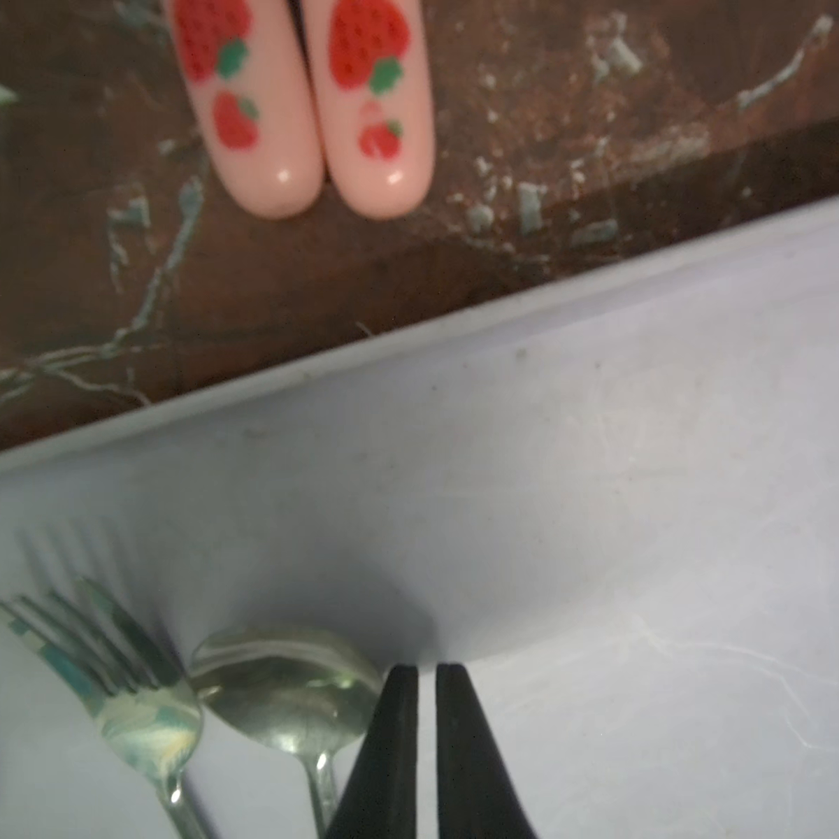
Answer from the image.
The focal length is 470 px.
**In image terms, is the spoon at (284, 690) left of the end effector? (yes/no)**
Yes

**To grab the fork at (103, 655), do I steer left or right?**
My answer: left.

